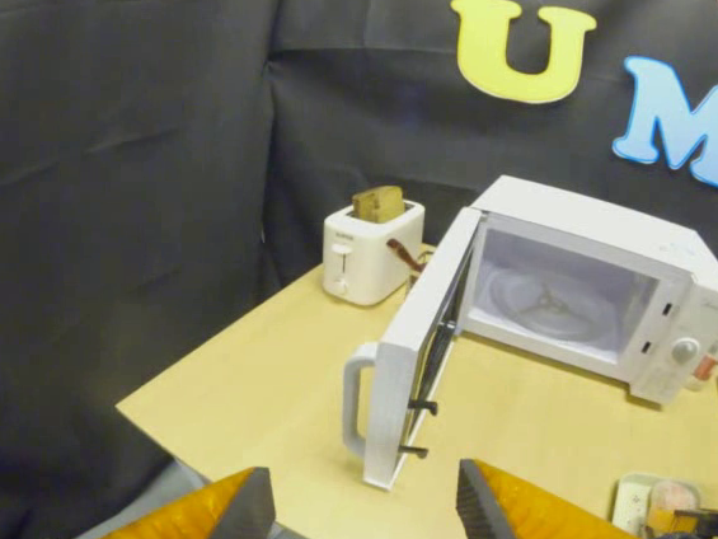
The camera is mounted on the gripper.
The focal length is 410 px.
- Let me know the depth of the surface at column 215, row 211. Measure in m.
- 1.020 m
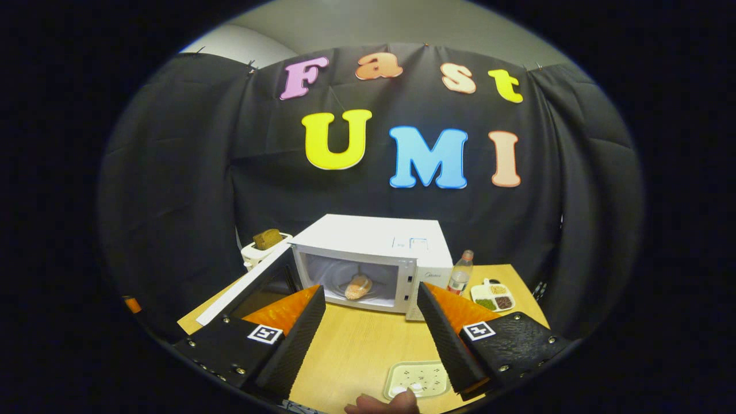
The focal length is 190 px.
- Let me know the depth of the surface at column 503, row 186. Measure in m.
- 0.677 m
